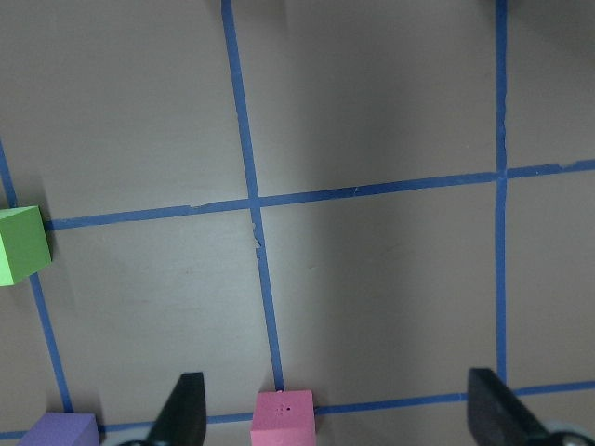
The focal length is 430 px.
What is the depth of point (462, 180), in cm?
41.8
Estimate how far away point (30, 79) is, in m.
0.406
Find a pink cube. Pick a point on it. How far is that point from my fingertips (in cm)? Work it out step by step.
Where the fingertips would meet: pixel (333, 378), depth ~ 16.0 cm
Pink cube: pixel (284, 413), depth ~ 44.6 cm
Forward = object depth - fingertip depth = 44.6 - 16.0 = 28.6 cm
Right of the fingertips ~ -3.0 cm
Down from the fingertips ~ 14.1 cm
Straight-line distance = sqrt(forward**2 + right**2 + down**2) = sqrt(28.6**2 + (-3.0)**2 + 14.1**2) = 32.0 cm
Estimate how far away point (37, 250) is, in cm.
42.5
